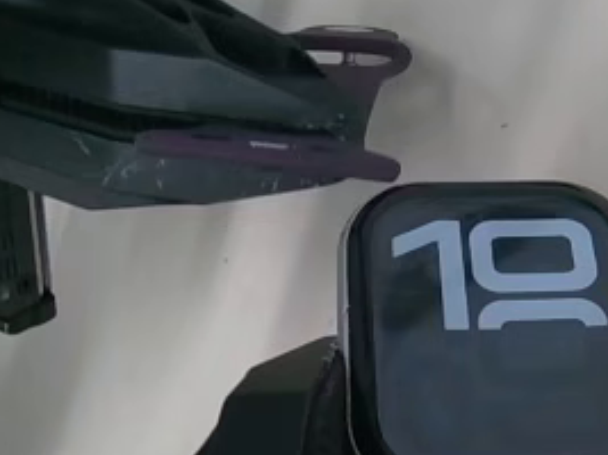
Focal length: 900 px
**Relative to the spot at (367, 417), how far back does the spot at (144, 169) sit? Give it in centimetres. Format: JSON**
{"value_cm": 2.4}

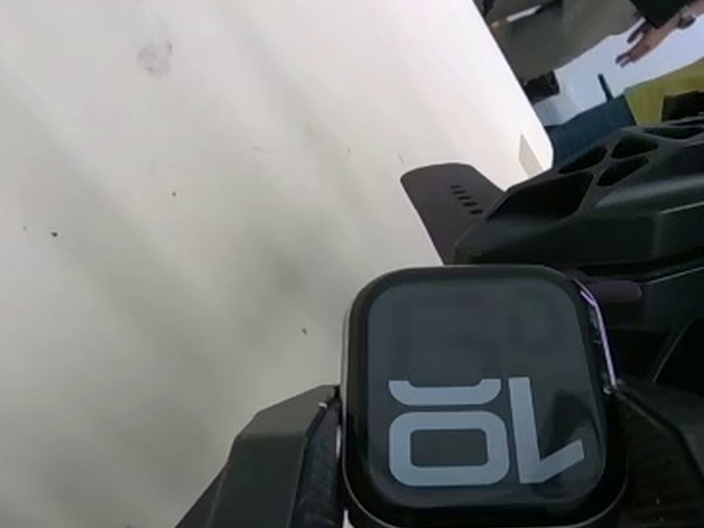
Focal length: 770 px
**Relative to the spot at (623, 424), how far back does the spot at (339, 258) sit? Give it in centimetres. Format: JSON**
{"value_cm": 16.3}

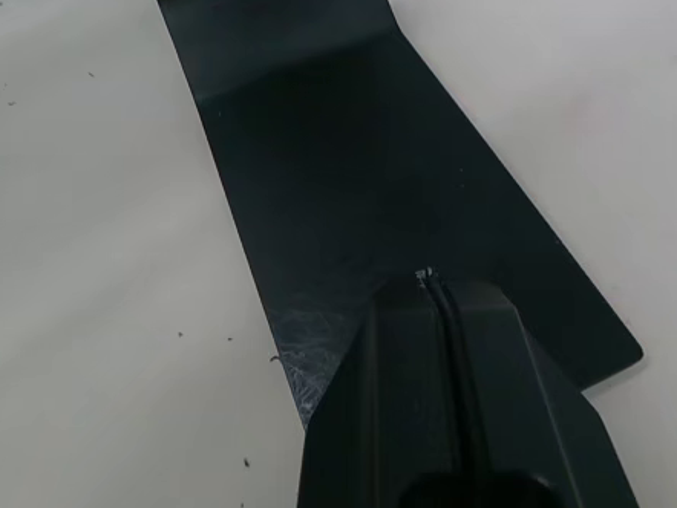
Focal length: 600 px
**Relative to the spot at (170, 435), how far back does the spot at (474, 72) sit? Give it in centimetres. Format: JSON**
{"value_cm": 3.6}

